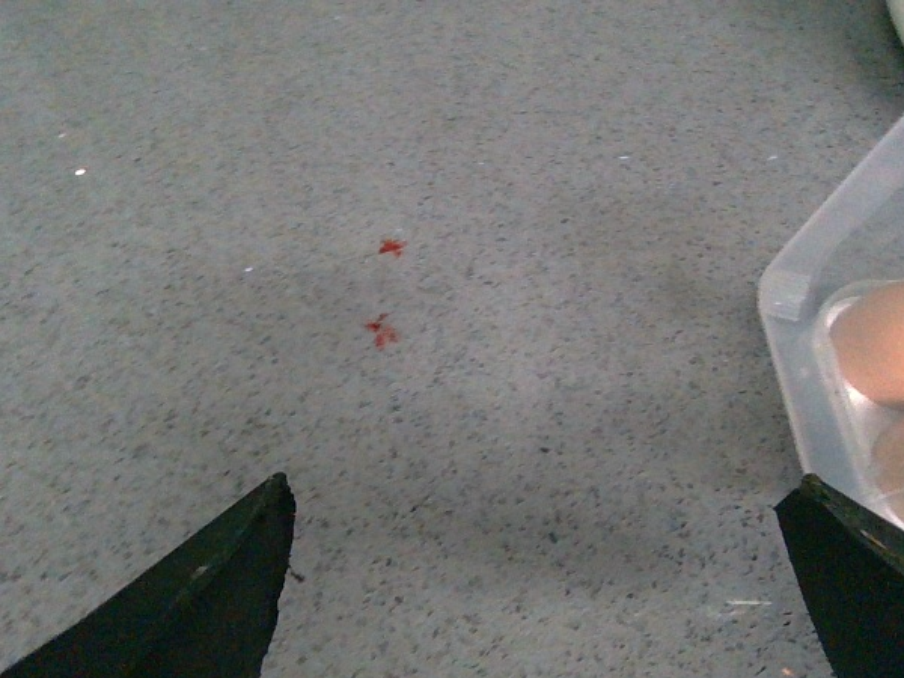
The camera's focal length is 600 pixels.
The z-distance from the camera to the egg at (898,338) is 7.6 in.
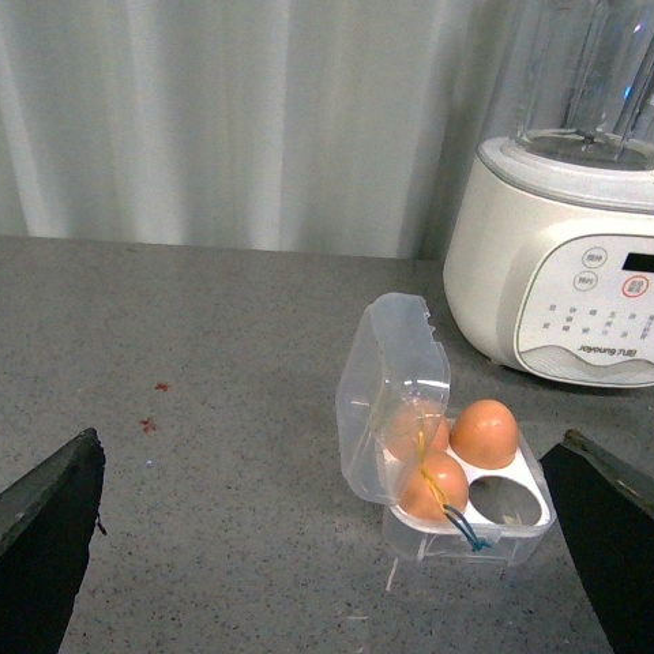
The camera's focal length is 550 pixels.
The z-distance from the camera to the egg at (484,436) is 13.5 in.
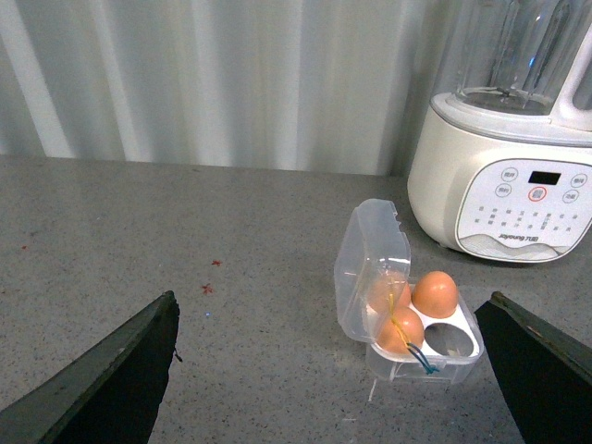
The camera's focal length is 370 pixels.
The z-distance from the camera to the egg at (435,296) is 13.5 in.
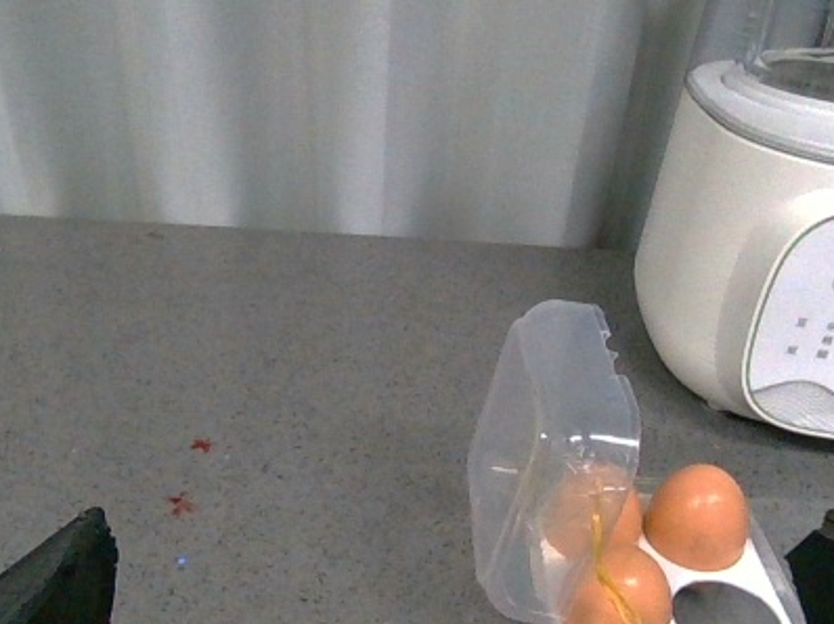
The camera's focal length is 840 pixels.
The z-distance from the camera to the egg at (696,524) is 13.5 in.
